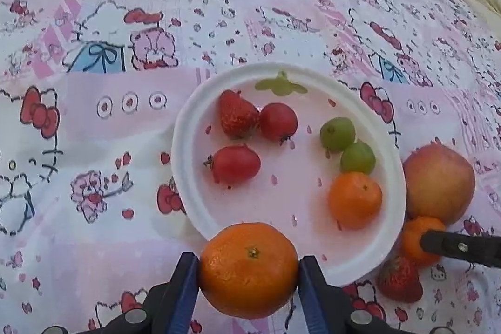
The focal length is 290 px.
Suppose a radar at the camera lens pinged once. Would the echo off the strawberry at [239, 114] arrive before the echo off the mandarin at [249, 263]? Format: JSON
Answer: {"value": "no"}
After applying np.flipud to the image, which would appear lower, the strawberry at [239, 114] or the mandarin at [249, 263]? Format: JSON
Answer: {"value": "the strawberry"}
